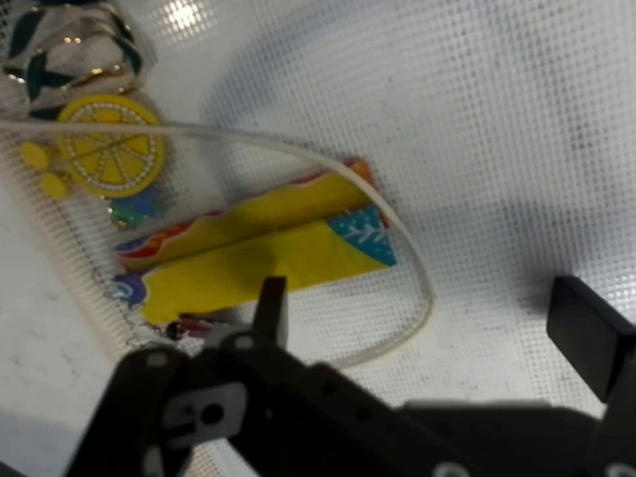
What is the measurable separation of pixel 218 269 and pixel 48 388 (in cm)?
14.0

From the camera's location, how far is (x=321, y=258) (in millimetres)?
168

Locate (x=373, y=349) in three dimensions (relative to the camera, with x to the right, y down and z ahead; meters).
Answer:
(0.022, 0.045, 0.196)

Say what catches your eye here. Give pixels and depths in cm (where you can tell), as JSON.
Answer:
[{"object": "thin whitish cord", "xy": [229, 136]}, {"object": "lemon-slice trinket", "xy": [110, 144], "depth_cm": 16.8}]

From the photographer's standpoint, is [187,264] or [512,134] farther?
[187,264]

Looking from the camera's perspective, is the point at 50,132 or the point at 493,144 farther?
the point at 50,132

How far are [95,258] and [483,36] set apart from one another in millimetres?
167

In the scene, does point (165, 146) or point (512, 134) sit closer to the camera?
point (512, 134)

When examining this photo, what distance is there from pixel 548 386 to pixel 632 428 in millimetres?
118

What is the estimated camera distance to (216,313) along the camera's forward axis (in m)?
0.194

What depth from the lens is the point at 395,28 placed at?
13.8 cm

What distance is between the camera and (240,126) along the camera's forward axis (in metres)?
0.162

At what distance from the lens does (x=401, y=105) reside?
0.147 meters

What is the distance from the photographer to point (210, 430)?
0.115m

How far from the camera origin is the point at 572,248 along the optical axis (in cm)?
15.8

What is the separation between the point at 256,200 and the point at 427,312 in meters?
0.075

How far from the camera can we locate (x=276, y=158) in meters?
0.165

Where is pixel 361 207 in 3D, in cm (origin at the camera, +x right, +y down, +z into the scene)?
(1.5, -1.1, 16.2)
